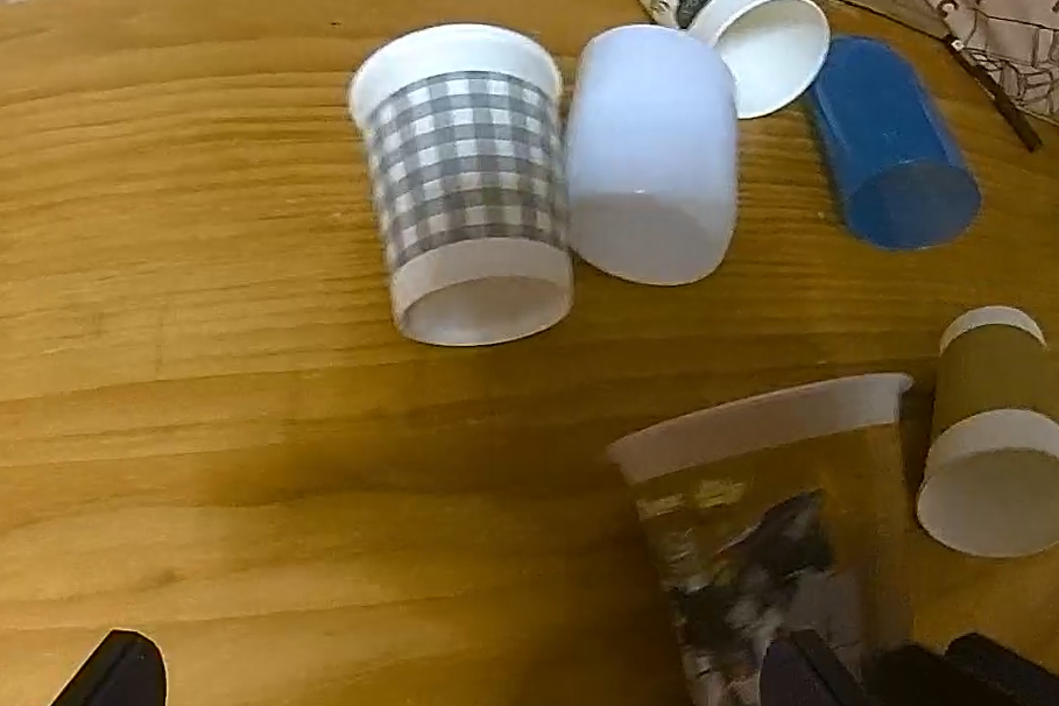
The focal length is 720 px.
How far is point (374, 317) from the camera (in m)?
0.232
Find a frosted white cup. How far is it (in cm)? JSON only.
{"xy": [651, 139], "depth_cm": 21.4}
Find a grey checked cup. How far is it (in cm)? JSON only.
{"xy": [464, 149], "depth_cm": 18.9}
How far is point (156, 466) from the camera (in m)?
0.203
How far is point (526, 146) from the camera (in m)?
0.194
